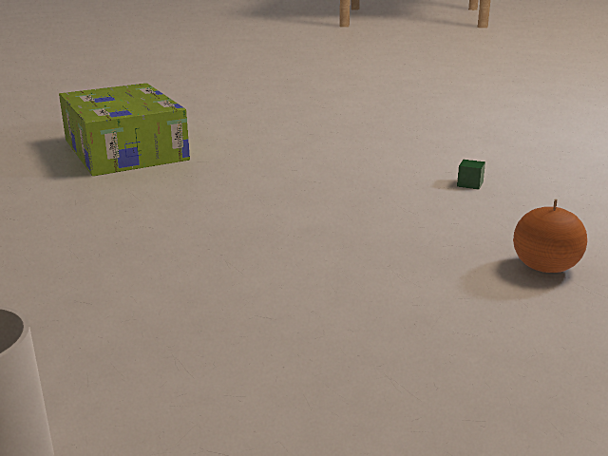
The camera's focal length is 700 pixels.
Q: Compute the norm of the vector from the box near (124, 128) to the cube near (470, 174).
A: Roughly 17 in
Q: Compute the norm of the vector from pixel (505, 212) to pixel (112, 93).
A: Roughly 22 in
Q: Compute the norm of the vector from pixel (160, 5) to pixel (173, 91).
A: Roughly 55 in
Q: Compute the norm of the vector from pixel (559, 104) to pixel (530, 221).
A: Roughly 25 in
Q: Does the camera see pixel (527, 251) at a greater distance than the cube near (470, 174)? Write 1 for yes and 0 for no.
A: 0
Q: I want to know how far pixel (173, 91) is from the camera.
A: Roughly 51 in
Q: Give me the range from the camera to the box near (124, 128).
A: Roughly 34 in
